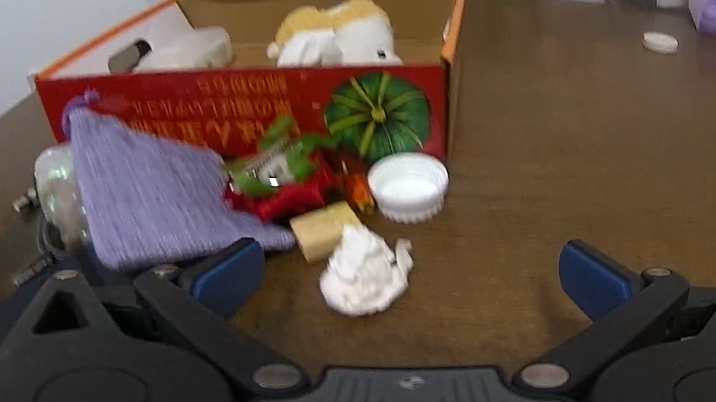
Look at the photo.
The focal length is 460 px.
(1) Suppose a camera move to centre the red cardboard box at pixel column 241, row 97 is too large. Which side of centre will the red cardboard box at pixel column 241, row 97 end up on, left or right?
A) right
B) left
Solution: A
(2) Assuming x increases rightward, does the red cardboard box at pixel column 241, row 97 have a smaller x-coordinate than the image's centre pixel?
A) yes
B) no
Solution: A
